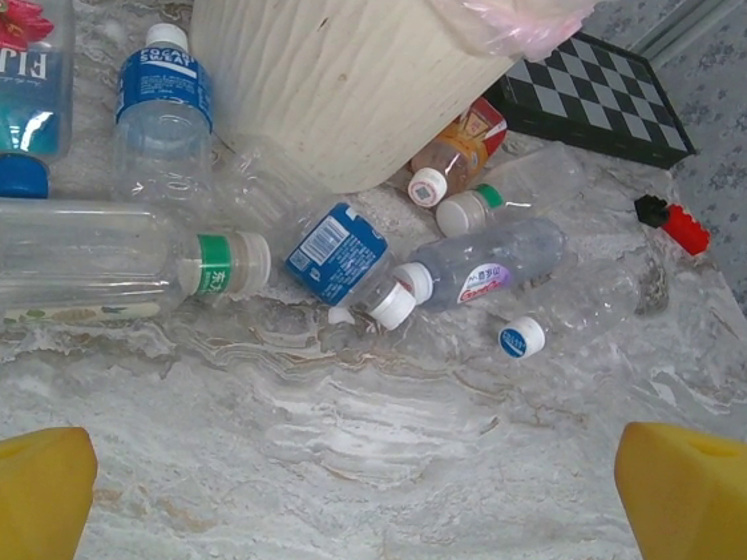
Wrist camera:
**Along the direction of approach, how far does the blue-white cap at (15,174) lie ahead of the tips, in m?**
In the pointing direction, the distance still to close between the jaws and the blue-white cap at (15,174) is 0.210m.

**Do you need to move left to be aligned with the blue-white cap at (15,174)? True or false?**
True.

